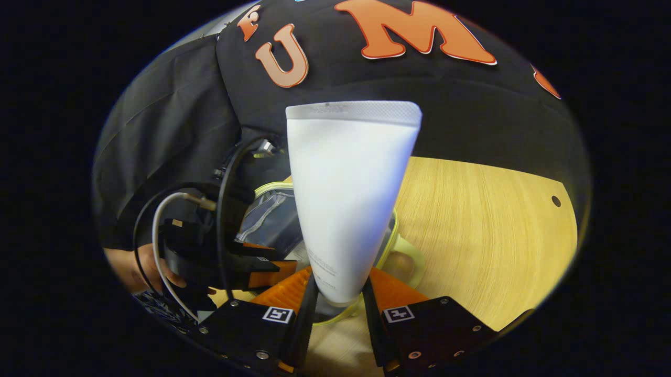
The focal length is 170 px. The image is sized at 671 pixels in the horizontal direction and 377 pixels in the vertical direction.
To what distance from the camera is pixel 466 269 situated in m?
0.20

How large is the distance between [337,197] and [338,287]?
0.08m

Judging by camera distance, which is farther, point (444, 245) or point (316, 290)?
point (444, 245)

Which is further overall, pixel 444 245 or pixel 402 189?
pixel 402 189

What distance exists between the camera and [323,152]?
0.182ft

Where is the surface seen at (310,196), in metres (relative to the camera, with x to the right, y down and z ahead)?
(-0.011, 0.002, 0.067)

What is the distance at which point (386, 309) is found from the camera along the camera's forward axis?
0.07m

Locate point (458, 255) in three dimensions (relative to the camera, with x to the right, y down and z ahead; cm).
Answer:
(22.5, 13.1, 23.3)

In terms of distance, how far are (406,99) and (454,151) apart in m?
0.23

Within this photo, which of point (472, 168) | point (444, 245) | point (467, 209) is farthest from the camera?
point (472, 168)

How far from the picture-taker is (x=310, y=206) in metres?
0.07

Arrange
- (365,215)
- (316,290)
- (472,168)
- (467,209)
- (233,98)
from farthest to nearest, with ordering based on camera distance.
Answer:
1. (233,98)
2. (472,168)
3. (467,209)
4. (316,290)
5. (365,215)

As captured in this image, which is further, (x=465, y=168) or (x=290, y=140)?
(x=465, y=168)

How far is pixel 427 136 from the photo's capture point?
43.7 centimetres

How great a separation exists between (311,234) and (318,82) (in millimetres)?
564

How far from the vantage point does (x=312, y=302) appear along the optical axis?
0.09 meters

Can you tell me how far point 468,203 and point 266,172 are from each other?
0.92 metres

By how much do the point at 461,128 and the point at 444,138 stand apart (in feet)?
0.23

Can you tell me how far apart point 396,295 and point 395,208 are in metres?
0.32

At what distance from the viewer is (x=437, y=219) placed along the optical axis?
1.036ft

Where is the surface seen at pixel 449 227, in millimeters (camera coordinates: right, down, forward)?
(234, 81, 289)

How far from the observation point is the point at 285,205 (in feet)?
1.39

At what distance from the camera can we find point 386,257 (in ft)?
0.73
